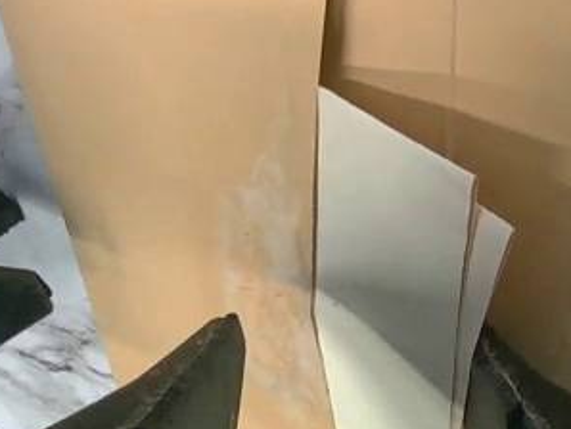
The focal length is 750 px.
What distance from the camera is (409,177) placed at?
5.20 inches

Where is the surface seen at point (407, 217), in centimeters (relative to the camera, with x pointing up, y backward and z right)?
(-0.1, -13.6, 2.2)

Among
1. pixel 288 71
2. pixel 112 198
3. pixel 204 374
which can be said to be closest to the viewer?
pixel 204 374

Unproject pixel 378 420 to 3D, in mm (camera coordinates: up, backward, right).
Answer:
(-48, -172, 22)

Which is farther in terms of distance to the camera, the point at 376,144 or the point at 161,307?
the point at 161,307

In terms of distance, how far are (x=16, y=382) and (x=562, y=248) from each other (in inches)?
9.40

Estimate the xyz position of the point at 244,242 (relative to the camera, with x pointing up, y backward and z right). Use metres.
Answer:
(-0.006, -0.173, -0.009)

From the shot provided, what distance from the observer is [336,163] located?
0.474 ft

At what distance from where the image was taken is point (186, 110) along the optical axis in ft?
0.536

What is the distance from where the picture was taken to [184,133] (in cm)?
16.7

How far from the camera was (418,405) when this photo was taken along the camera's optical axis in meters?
0.158

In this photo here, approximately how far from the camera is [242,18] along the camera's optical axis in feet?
0.469

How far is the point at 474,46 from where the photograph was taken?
120mm

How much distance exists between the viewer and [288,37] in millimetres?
139

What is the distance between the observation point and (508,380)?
0.104 m

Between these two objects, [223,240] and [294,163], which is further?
[223,240]

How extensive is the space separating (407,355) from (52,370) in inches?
6.59

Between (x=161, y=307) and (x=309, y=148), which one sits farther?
(x=161, y=307)

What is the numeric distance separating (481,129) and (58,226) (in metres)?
0.139

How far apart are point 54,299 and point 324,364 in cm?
10.9

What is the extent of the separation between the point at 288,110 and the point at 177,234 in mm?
55

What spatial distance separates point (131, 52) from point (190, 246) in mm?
48

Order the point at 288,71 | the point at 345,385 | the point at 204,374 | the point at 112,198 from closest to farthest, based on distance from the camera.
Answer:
the point at 204,374, the point at 288,71, the point at 345,385, the point at 112,198
